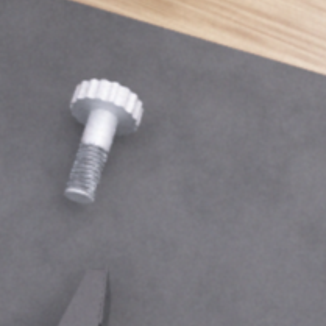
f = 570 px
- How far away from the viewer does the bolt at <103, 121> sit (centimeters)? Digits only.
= 15.3
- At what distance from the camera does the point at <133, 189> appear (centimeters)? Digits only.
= 16.0
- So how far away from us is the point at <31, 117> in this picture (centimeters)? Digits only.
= 16.8
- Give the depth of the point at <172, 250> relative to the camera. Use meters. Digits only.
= 0.153
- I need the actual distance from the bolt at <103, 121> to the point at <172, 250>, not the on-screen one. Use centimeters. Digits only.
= 3.9
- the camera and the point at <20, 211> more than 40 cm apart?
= no
